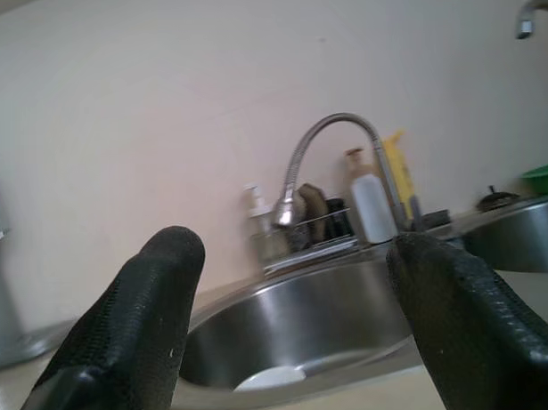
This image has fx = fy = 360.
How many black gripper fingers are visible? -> Two
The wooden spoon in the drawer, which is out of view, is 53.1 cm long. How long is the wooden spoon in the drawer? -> 53.1 cm
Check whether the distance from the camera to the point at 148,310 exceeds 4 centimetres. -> Yes
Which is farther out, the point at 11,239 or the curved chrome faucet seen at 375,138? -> The point at 11,239
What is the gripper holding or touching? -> The gripper doesn't appear to be holding anything between its fingers.
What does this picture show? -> Two black gripper fingers are in front of a stainless steel sink with a curved metal faucet, bottles and a small rack behind it, against a plain pale wall.
